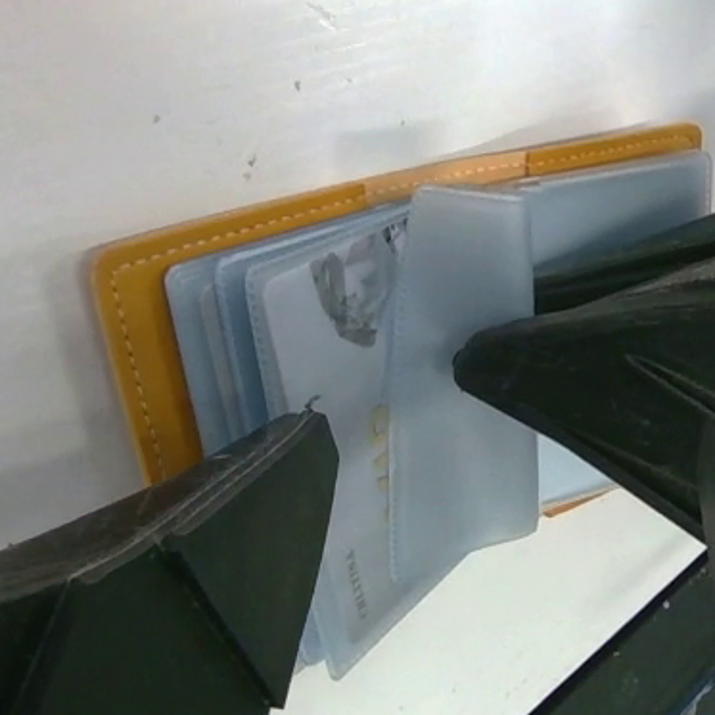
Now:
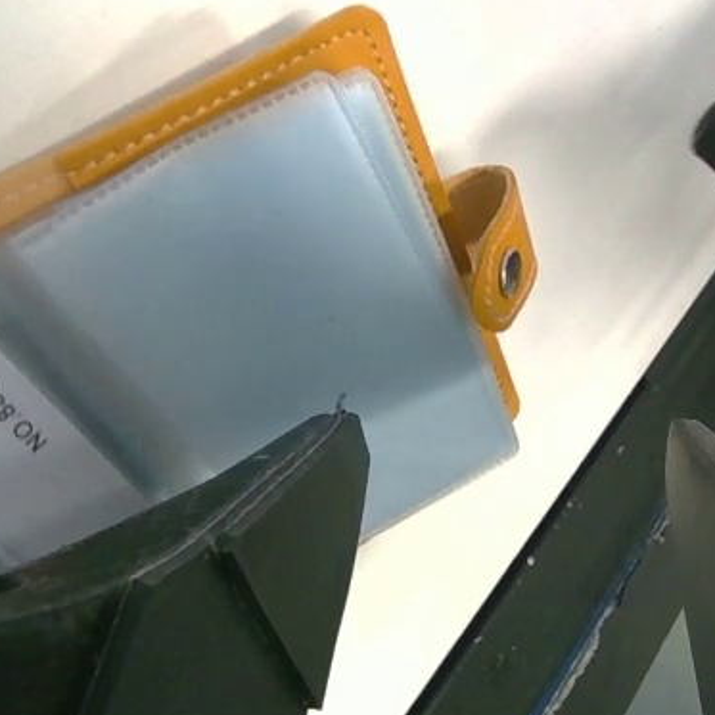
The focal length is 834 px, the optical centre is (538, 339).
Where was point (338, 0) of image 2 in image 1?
[680, 117]
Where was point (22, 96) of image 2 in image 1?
[528, 113]
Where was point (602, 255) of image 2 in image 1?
out of view
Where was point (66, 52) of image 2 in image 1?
[554, 97]
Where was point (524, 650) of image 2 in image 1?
[641, 687]
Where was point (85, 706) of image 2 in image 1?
on the gripper
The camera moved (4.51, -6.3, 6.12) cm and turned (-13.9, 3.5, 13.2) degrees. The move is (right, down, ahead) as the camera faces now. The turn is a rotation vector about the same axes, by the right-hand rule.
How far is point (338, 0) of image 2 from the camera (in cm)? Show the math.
Match in image 1: (680, 117)
Lens distortion: small
Without the rotation = (680, 117) rotated by (13.9, -3.5, -13.2) degrees = (556, -140)
Parallax in x = 556 − 338 = 218 px
Pixels from centre = 556 − 538 = 18 px
Depth = (focal length × move right − pixels from centre × move ahead) ÷ parallax = (834 × 4.51 − 18 × 6.12) ÷ 218 = (3761.34 − 110.16) ÷ 218 = 3651.18 ÷ 218 = 16.7 cm
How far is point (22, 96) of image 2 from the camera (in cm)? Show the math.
Match in image 1: (528, 113)
Lens distortion: too large to triangulate
Depth by eye ≈ 12.4 cm
